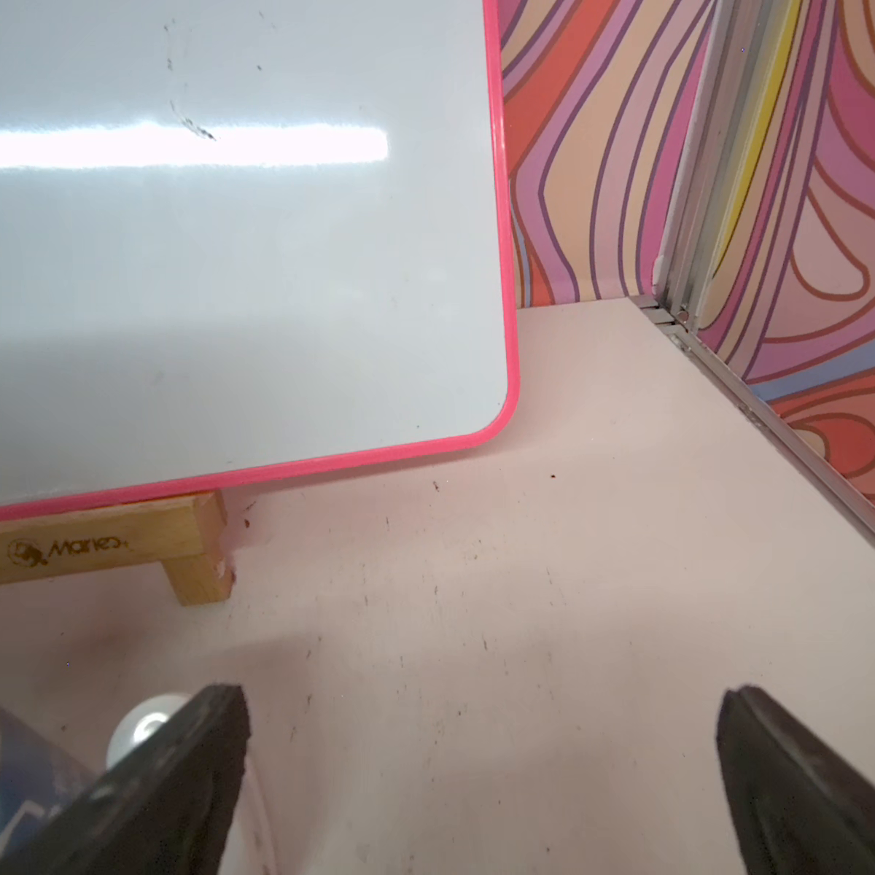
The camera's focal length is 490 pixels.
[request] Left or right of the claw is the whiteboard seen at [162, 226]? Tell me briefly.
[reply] Left.
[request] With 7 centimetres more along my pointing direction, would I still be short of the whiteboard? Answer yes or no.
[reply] yes
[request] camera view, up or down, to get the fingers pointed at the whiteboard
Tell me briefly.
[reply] Up, in its own frame.
